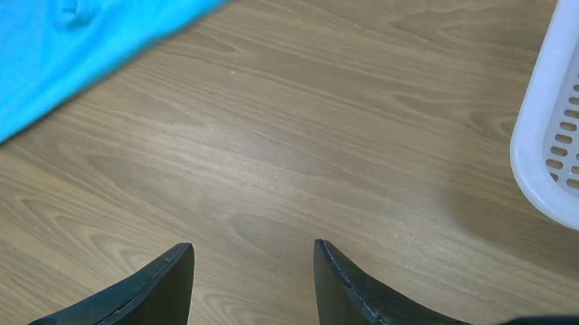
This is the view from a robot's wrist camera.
Q1. If the hand sits mid-frame, which side of it, right or left, has less room to spare because of the cloth near (40,29)?
A. left
B. right
A1. A. left

Q2. When the cloth near (40,29) is dragged toward the photo's centre, which side of it trails, left or right?
A. left
B. right
A2. A. left

